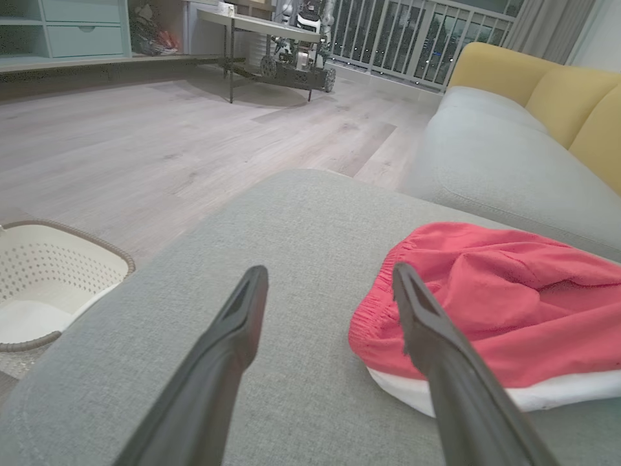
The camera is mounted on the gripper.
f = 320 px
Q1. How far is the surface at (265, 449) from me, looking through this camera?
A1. 18.7 centimeters

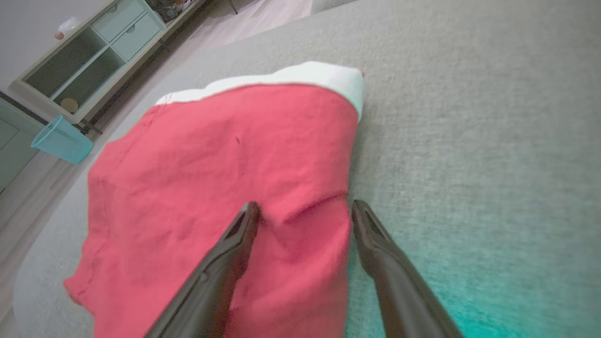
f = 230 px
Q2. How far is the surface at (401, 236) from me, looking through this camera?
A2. 10.3 centimeters

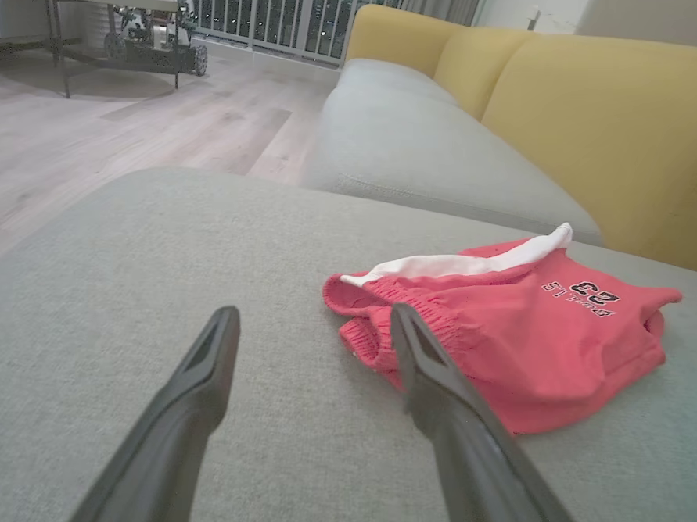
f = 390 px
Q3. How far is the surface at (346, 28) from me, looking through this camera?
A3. 317.5 centimeters

